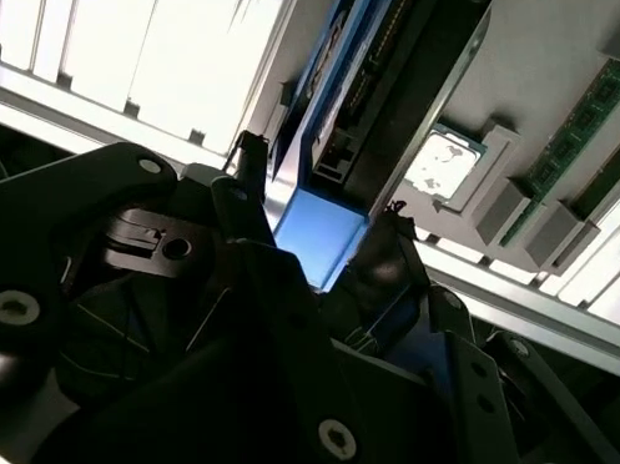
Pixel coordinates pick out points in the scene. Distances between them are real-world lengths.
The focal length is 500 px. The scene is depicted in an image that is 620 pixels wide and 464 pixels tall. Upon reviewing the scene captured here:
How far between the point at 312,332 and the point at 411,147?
6.4 centimetres

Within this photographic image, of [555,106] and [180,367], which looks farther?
[555,106]

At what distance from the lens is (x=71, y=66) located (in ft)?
0.856

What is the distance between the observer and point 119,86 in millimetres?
267

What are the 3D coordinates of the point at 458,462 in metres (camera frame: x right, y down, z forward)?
(0.022, 0.034, 0.074)

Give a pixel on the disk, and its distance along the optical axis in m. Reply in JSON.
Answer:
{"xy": [321, 235], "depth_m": 0.133}

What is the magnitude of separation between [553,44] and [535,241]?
0.110 metres

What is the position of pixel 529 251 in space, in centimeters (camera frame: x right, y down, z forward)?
(13.1, 1.2, 30.3)

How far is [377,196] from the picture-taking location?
13.1 cm

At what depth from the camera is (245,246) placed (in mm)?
91

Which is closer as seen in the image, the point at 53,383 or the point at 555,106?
the point at 53,383

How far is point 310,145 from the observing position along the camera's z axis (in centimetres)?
14.4

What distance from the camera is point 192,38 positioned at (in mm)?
255

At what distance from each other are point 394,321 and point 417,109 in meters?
0.053

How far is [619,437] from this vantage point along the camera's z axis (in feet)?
4.730

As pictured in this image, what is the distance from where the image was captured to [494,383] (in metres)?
0.096

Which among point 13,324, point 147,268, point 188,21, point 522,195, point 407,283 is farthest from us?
point 522,195
